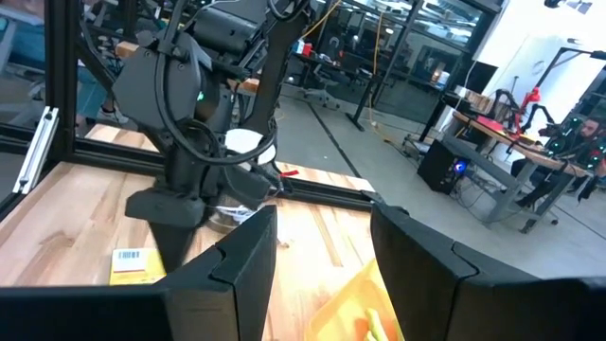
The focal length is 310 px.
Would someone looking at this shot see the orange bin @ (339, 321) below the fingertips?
Yes.
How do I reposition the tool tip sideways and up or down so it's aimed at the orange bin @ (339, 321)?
Right by 4.8cm, down by 32.9cm.
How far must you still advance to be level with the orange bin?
26.2cm.
